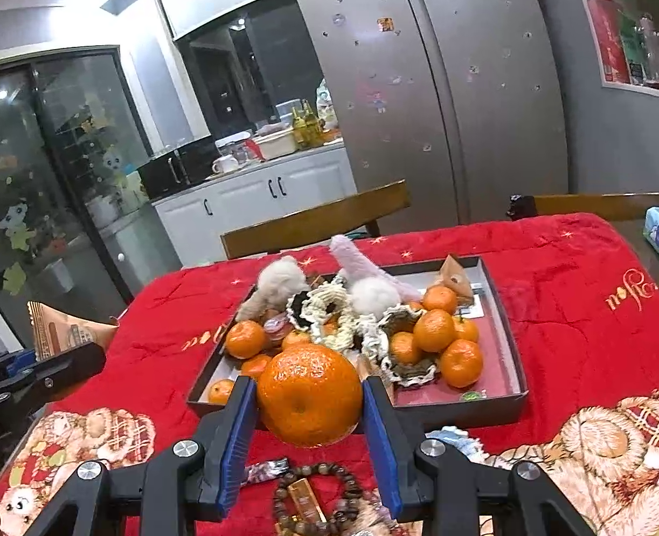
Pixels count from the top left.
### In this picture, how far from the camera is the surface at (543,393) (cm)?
roughly 23.4 centimetres

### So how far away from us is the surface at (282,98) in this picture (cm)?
roughly 190.2 centimetres

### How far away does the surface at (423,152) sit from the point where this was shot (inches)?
roughly 45.6 inches

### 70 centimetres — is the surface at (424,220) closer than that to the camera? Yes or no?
no

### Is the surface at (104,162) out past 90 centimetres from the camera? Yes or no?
yes

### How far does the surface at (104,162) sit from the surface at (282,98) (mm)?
roughly 1204 millimetres

